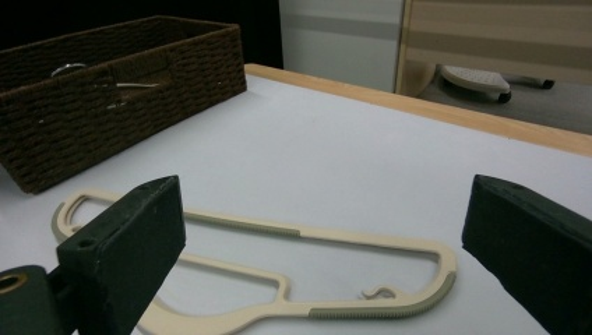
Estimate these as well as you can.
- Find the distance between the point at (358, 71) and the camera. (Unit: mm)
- 1622 millimetres
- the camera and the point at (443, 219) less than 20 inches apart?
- Yes
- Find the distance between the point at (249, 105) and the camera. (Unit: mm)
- 533 millimetres
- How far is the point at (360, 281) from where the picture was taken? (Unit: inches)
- 9.8 inches
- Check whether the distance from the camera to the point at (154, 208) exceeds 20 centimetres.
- No
